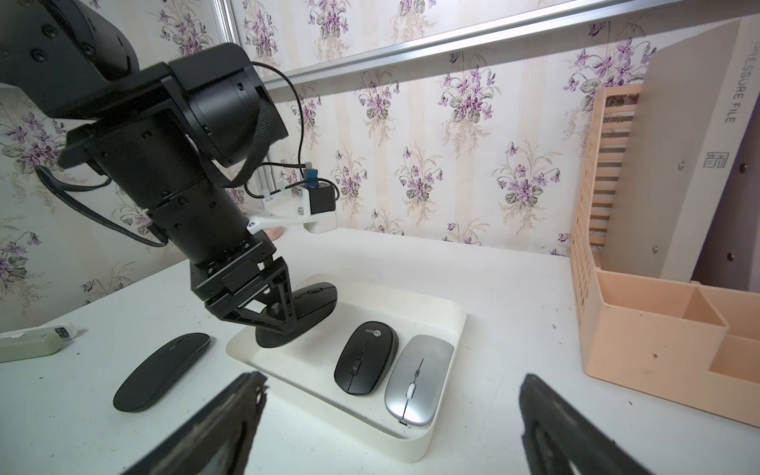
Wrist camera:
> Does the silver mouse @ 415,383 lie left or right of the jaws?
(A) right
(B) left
A
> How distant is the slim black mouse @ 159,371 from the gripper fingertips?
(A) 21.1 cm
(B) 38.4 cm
B
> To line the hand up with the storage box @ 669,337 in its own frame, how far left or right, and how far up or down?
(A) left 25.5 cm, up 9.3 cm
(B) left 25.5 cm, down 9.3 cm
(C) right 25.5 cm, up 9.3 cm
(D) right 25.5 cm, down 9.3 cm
D
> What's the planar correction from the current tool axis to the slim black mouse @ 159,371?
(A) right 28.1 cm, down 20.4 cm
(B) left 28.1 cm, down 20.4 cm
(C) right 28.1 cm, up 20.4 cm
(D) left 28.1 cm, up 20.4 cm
B
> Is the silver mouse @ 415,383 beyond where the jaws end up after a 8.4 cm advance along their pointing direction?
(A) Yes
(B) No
A
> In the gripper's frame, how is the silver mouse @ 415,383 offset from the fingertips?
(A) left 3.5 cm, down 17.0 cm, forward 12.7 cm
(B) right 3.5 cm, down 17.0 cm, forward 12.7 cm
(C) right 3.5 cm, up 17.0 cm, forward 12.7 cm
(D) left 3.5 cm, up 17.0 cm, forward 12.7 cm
B
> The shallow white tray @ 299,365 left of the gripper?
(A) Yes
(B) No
A
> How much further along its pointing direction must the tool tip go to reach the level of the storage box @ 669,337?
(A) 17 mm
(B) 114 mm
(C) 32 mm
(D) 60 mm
B
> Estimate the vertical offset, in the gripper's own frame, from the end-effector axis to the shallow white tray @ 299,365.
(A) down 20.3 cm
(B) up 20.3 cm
A
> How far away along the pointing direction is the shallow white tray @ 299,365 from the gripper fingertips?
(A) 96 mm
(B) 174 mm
B
